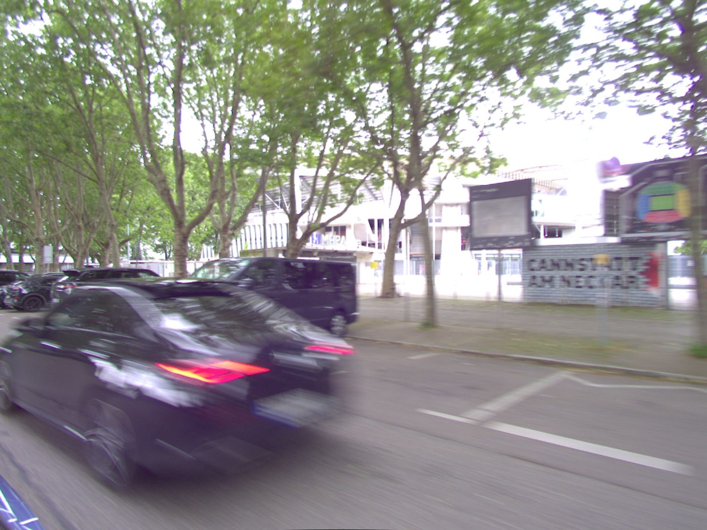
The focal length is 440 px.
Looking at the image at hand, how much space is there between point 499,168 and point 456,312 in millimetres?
14119

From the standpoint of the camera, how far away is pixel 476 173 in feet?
92.1

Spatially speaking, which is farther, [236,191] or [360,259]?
[360,259]

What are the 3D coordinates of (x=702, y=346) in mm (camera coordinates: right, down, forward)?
(7162, 1619, 9233)

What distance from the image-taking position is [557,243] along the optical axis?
18.1m

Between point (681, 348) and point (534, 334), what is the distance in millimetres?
2968

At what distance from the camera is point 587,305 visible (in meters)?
17.0

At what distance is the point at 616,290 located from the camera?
54.9ft

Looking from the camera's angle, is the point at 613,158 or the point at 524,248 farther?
the point at 524,248

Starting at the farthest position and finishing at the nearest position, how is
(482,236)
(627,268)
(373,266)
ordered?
(373,266) → (482,236) → (627,268)

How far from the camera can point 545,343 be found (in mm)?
9707

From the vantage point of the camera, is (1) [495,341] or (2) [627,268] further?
(2) [627,268]

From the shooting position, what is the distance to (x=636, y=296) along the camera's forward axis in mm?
16397

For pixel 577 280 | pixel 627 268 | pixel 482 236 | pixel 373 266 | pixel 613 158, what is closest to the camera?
pixel 613 158

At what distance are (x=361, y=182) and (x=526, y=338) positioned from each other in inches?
845

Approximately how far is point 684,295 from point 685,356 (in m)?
19.6

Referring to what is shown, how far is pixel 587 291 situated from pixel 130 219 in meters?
37.4

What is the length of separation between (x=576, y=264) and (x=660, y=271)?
269cm

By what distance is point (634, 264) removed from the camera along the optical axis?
16.2 metres

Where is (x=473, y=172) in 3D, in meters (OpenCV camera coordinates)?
(7.65, -5.77, 28.34)

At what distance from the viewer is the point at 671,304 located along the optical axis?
17.7 metres

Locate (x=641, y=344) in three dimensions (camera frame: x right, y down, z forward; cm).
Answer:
(602, 162, 936)

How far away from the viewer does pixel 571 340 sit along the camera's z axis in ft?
32.1
